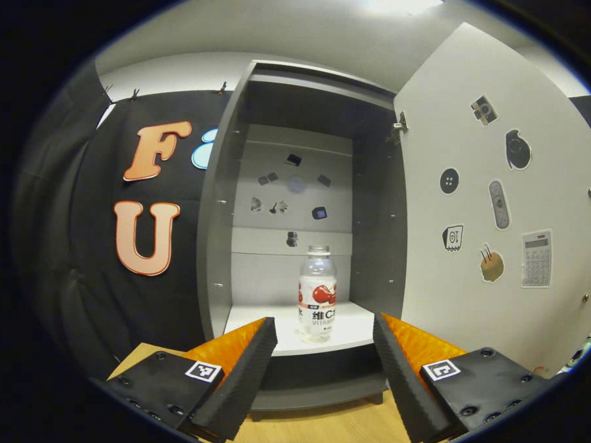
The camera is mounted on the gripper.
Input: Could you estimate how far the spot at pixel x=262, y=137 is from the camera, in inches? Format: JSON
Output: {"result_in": 23.7}
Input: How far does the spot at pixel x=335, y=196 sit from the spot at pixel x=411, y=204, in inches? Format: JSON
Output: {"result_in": 11.5}
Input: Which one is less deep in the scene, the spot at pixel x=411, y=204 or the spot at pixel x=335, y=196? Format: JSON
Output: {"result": "spot at pixel x=411, y=204"}
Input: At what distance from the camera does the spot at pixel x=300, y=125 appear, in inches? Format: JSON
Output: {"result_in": 23.0}
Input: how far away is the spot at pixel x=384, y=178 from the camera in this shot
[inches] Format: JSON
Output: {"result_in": 17.6}
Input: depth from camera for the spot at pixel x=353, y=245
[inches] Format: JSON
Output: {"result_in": 22.8}
